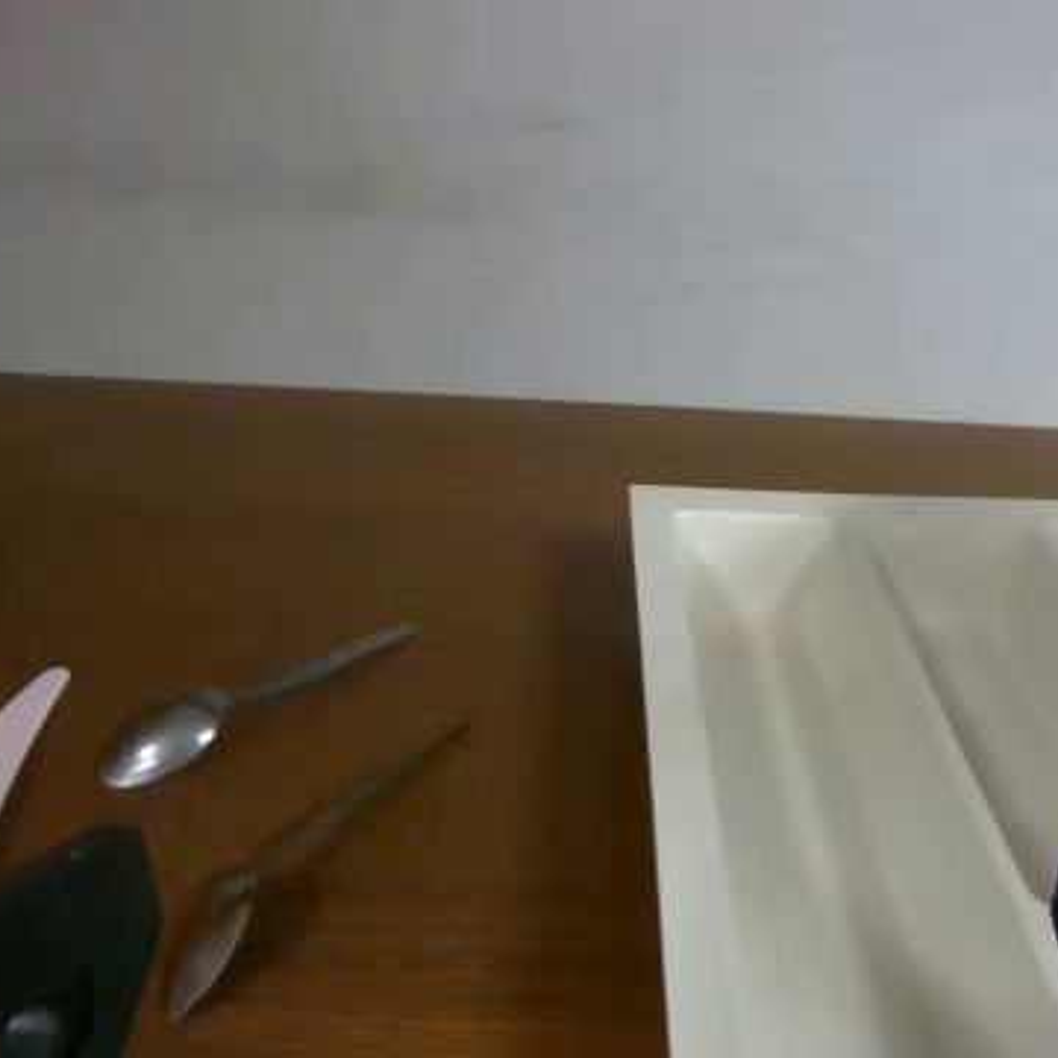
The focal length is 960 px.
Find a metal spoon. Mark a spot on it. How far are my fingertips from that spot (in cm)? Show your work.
Where the fingertips would meet: at (605, 868), depth ≈ 9.5 cm
Metal spoon: at (157, 745), depth ≈ 32.3 cm
Ahead = object depth - fingertip depth = 32.3 - 9.5 = 22.8 cm
Right of the fingertips ≈ -15.5 cm
Down from the fingertips ≈ 3.9 cm
Total distance = √(ahead² + right² + down²) = √(22.8² + (-15.5)² + 3.9²) = 27.8 cm
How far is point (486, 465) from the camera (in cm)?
53.9
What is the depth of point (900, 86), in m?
0.524
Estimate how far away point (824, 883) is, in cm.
31.1
